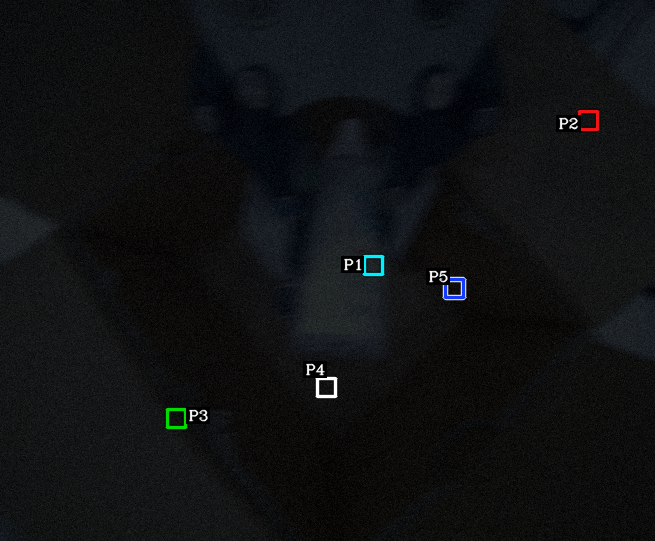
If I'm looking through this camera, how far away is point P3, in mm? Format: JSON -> {"value_mm": 141}
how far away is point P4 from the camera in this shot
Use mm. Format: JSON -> {"value_mm": 295}
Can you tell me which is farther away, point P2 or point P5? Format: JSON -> {"value": "point P5"}
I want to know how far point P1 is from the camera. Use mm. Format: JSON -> {"value_mm": 102}
